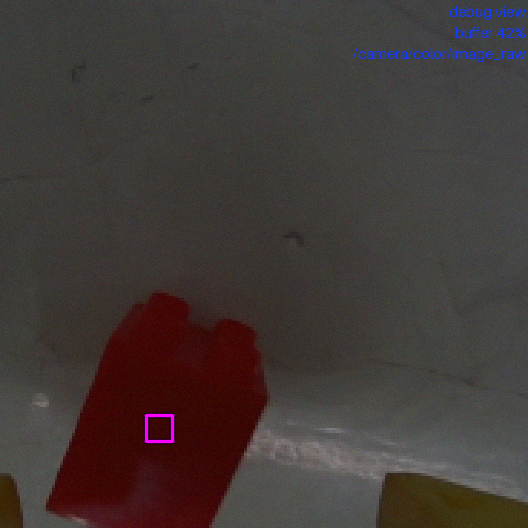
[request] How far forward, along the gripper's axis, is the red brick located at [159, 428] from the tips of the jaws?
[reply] 0.6 inches
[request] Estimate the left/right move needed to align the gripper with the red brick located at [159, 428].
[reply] 0.3 inches left
